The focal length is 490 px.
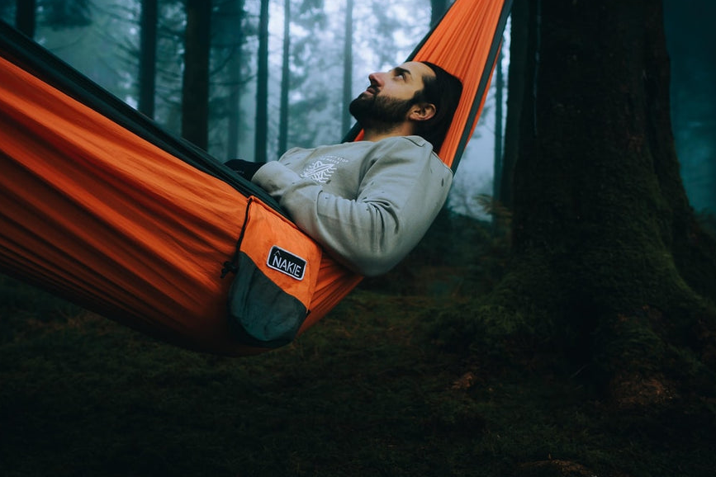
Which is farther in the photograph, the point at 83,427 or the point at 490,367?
the point at 490,367

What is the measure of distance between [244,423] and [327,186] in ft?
3.18

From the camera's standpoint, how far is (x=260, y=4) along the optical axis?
11.6m

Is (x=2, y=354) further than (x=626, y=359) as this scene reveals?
Yes

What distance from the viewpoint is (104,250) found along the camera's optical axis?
43.0 inches

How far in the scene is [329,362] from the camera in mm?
2524

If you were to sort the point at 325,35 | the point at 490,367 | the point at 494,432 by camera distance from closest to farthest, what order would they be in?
the point at 494,432, the point at 490,367, the point at 325,35

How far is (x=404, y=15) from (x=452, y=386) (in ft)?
51.4

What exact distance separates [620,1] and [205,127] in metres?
4.89

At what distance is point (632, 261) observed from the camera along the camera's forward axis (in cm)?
209

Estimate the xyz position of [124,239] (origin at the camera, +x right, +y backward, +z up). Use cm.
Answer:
(-52, -110, 0)

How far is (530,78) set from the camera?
2426mm

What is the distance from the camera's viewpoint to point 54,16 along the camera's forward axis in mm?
11240

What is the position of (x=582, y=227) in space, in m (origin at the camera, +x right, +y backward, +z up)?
(1.02, -2.24, 0.05)

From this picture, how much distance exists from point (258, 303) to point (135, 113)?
54 cm

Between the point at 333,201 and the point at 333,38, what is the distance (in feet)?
60.1

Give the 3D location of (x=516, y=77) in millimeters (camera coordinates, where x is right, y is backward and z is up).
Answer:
(1932, -5958, 1960)

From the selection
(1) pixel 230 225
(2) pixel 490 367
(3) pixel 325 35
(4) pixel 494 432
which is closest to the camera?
(1) pixel 230 225

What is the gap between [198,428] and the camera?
1835 millimetres

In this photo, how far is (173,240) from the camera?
114 cm

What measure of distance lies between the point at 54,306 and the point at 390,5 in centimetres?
1459

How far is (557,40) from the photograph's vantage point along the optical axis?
7.63 ft

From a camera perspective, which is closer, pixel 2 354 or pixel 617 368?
pixel 617 368
